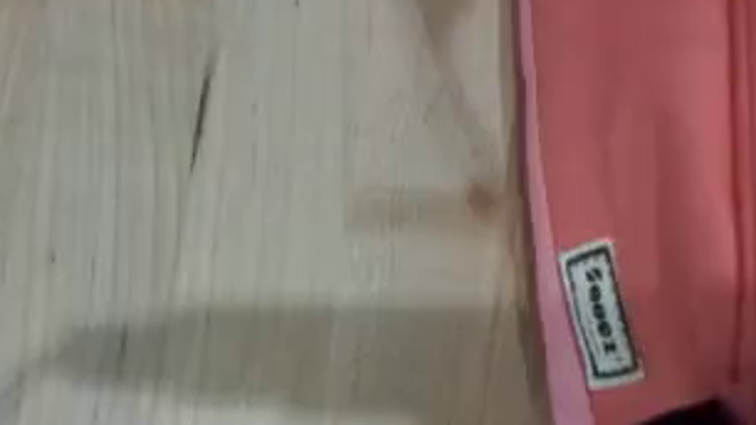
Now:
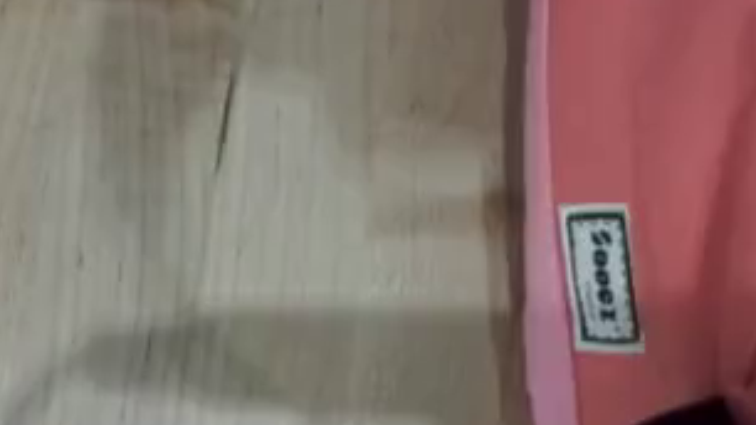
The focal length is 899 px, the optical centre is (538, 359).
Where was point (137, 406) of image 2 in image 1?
[111, 405]
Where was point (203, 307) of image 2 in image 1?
[180, 303]
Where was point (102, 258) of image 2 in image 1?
[75, 254]
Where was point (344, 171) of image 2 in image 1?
[322, 167]
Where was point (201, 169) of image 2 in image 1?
[176, 164]
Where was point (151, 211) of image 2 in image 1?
[126, 206]
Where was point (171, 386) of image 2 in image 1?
[146, 384]
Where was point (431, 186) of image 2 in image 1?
[410, 182]
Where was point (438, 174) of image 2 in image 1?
[418, 170]
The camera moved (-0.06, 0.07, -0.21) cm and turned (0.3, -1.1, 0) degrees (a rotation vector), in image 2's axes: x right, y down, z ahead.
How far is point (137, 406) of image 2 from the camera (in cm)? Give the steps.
Match in image 1: (111, 405)
Lens distortion: small
Without the rotation = (111, 405) rotated by (-0.3, 1.1, 0) degrees = (132, 409)
Disparity in x = 132 - 137 = -5 px, too small to triangulate
Depth ≈ 25.6 cm
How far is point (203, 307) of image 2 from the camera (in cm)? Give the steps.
Match in image 1: (180, 303)
Lens distortion: small
Without the rotation = (180, 303) rotated by (-0.3, 1.1, 0) degrees = (200, 308)
Disparity in x = 200 - 203 = -3 px, too small to triangulate
Depth ≈ 26.1 cm
